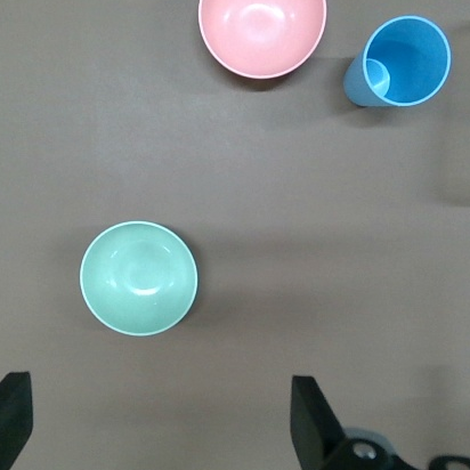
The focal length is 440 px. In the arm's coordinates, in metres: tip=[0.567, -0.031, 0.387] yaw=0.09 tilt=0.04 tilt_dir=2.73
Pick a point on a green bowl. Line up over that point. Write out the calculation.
Green bowl: pixel (137, 268)
Spot straight below the gripper: (192, 240)
Offset right in the picture: about -0.070 m
Offset up in the picture: about -0.034 m
Picture right, in the arm's axes = (cos(yaw), sin(yaw)) = (cos(0.09), sin(0.09)) = (0.996, 0.090)
Picture up, in the arm's axes = (-sin(yaw), cos(yaw)) = (-0.090, 0.996)
Move = offset right * picture right + offset up * picture up = -0.070 * (0.996, 0.090) + (-0.034) * (-0.090, 0.996) = (-0.067, -0.040) m
New position = tip + move = (0.567, -0.031) + (-0.067, -0.040) = (0.500, -0.071) m
Length of the move = sqrt((-0.067)^2 + (-0.040)^2) = 0.078 m
Lined up already (within 0.02 m)? 0.078 >= 0.02, so no
